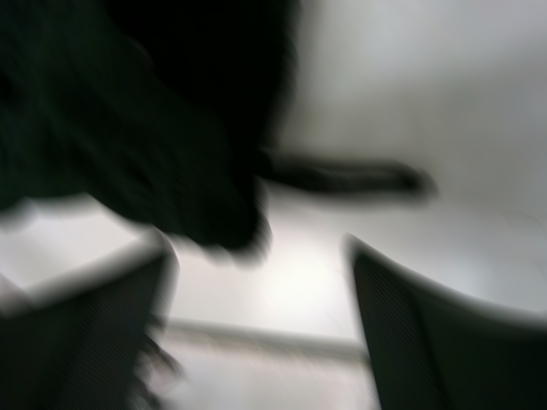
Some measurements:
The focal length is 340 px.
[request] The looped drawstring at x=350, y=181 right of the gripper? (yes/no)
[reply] yes
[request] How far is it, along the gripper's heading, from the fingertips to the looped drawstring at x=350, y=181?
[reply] 4.5 centimeters
